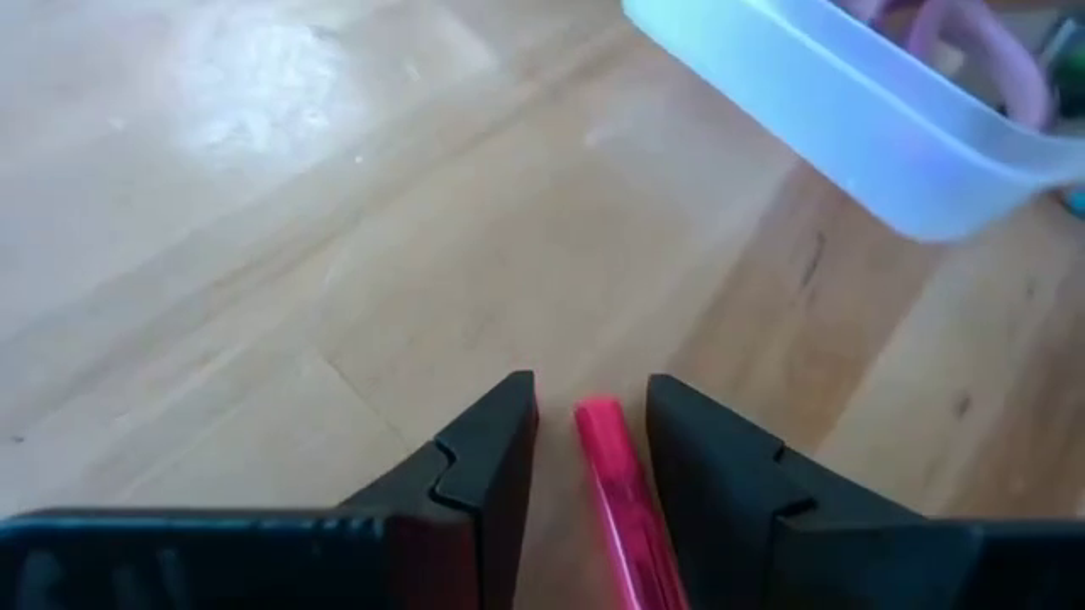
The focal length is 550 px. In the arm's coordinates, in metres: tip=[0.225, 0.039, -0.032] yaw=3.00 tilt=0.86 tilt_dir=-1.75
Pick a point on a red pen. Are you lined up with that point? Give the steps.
Red pen: at (641, 560)
Going straight down, the gripper lands at: (594, 413)
Error right in the image ≈ 0.009 m
Error up in the image ≈ -0.028 m
Image right, in the arm's axes = (cos(yaw), sin(yaw)) = (cos(3.00), sin(3.00)) = (-0.990, 0.141)
Image up, in the arm's axes = (-sin(yaw), cos(yaw)) = (-0.141, -0.990)
Move = error right × image right + error up × image up = 0.009 × (-0.990, 0.141) + (-0.028) × (-0.141, -0.990) = (-0.005, 0.029) m
Target = tip + move = (0.225, 0.039) + (-0.005, 0.029) = (0.220, 0.068) m
Length of the move = √((-0.005)² + 0.029²) = 0.029 m
Lined up (within 0.02 m)? 0.029 ≥ 0.02, so no
